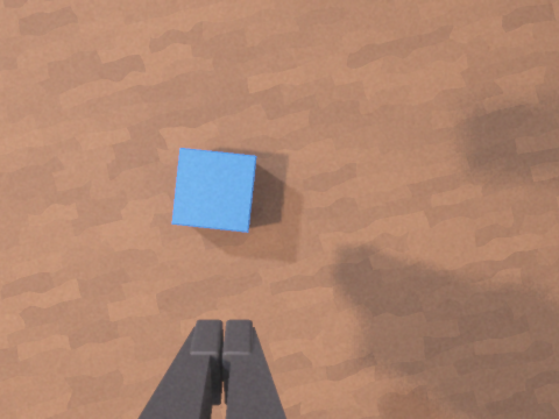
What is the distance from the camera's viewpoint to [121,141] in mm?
245

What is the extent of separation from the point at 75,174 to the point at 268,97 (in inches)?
4.78

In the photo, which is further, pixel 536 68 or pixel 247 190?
pixel 536 68

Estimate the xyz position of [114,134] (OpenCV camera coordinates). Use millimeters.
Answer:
(-96, -44, 245)

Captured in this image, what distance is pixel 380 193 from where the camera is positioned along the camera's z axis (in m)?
0.255

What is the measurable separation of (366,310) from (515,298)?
8.7 cm

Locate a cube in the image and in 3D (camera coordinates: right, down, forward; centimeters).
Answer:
(214, 190), at (-3.2, -1.0, 21.1)

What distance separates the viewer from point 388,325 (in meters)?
0.256

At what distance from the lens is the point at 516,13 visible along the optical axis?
259 mm

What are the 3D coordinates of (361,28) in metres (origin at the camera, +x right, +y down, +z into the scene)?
(0.047, -0.105, 0.253)

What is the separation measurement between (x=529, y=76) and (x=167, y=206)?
0.224m

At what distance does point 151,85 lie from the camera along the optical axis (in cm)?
24.6

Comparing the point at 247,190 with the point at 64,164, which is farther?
the point at 64,164

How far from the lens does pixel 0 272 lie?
242mm

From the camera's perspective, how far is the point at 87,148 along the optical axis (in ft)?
0.801

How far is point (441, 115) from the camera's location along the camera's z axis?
0.257 m

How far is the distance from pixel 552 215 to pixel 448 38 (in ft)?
0.393
